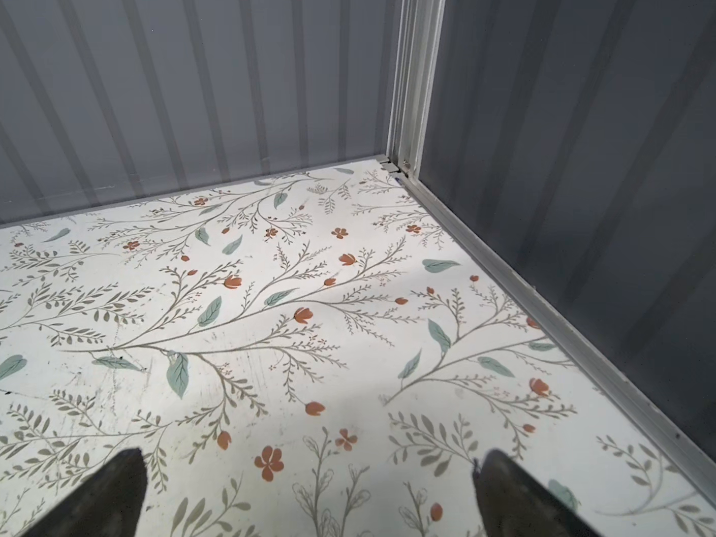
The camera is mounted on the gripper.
Depth reading at pixel (x=72, y=376) in m? Just the number.
0.21
Work out how much farther pixel (x=14, y=169) lies from the camera than pixel (x=588, y=502) does. [m] Just the number.
0.16
Quick sanity check: pixel (x=440, y=46) more than 0.2 metres out from the camera?
yep
